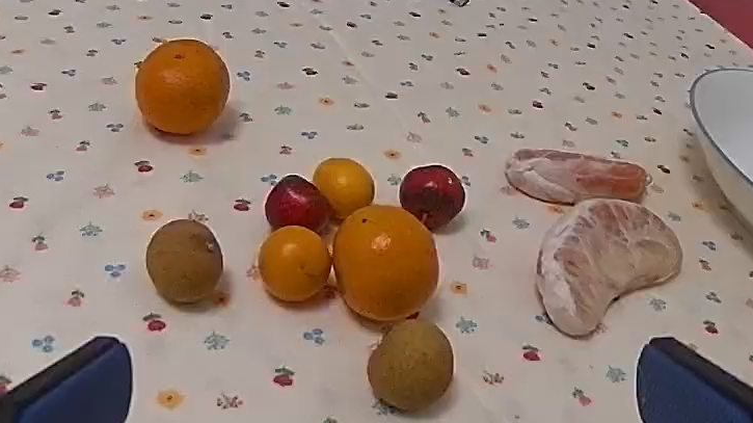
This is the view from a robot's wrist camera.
Q: Reading the photo as a north-up map, which of the brown-green fruit at (x=409, y=369) or the large orange at (x=179, y=79) would you reach first when walking in from its southern edge?
A: The brown-green fruit.
Q: If the brown-green fruit at (x=409, y=369) and the large orange at (x=179, y=79) traded places, would the large orange at (x=179, y=79) end up to the right or left of the brown-green fruit at (x=409, y=369)?
A: Right.
Q: To switch this shot from landscape to portrait, suppose you rotate it a quarter turn to the right, clockwise. Would the large orange at (x=179, y=79) then sit below or above the brown-green fruit at (x=409, y=369)?
A: Above.
